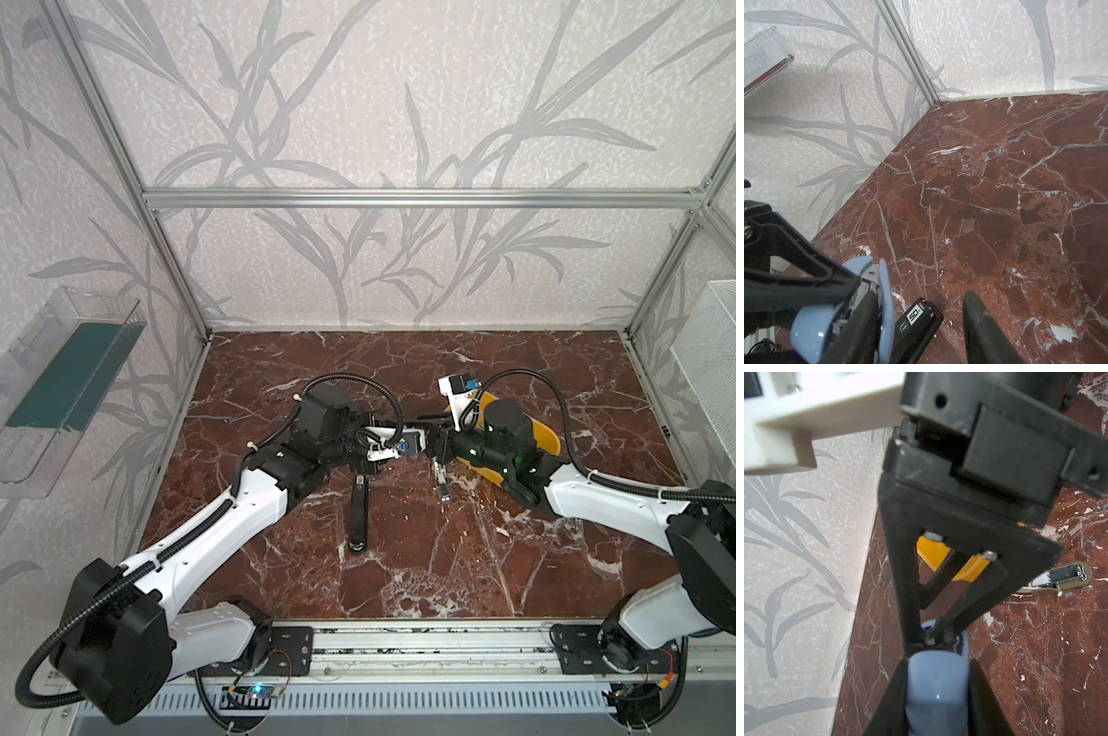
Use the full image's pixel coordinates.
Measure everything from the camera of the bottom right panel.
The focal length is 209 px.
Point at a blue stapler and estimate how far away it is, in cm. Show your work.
Pixel: (935, 696)
Edge pixels: (907, 684), (967, 687)
Size in the image = √((967 - 907)² + (687 - 684)²) = 60 px
True size ≈ 2.3 cm
Distance from the camera = focal length × true size / size in the image = 209 × 2.3 / 60 = 8.0 cm
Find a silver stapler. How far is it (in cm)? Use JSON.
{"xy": [1062, 575], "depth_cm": 24.3}
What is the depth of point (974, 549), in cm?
7.4
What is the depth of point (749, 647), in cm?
40.6
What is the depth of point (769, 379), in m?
0.07
